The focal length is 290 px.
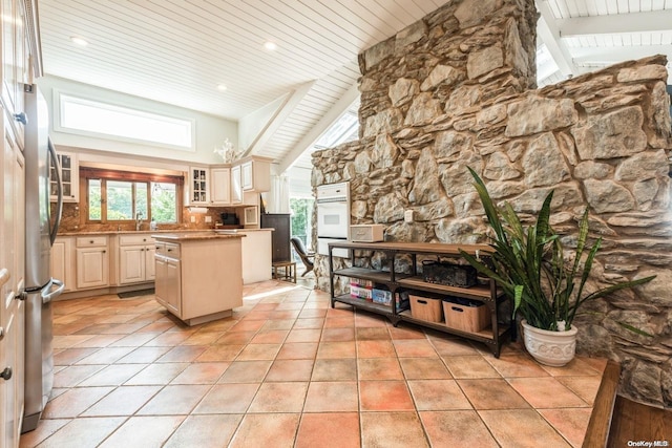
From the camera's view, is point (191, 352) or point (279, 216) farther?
point (279, 216)

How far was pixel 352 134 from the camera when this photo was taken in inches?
254

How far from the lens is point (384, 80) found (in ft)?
11.6

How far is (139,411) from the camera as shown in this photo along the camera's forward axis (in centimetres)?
155

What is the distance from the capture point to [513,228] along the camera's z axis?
210 cm

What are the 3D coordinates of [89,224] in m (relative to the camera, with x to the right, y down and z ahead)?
(-3.90, 0.00, 4.57)

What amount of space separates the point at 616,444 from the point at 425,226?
1954mm

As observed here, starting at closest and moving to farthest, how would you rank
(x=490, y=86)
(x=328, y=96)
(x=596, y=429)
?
1. (x=596, y=429)
2. (x=490, y=86)
3. (x=328, y=96)

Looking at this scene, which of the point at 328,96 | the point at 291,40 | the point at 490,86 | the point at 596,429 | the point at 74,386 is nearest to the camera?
the point at 596,429

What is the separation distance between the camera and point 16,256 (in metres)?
1.16

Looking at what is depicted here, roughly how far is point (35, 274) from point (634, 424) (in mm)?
3300

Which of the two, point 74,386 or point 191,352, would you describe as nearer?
point 74,386

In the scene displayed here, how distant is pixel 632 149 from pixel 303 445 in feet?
8.61

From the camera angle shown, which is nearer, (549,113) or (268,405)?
(268,405)

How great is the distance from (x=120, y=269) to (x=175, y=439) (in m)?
3.71

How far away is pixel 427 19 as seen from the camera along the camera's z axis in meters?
3.13

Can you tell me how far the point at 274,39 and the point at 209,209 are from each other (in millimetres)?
3418

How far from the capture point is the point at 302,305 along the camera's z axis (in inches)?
135

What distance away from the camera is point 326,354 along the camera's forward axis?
85.9 inches

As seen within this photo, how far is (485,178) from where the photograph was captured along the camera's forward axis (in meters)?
2.59

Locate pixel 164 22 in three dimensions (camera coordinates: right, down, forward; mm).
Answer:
(-1853, -2176, 3117)

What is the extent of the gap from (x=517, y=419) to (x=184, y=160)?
5.86 metres

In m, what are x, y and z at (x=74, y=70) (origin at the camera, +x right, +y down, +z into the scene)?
(-3.69, -2.16, 4.07)
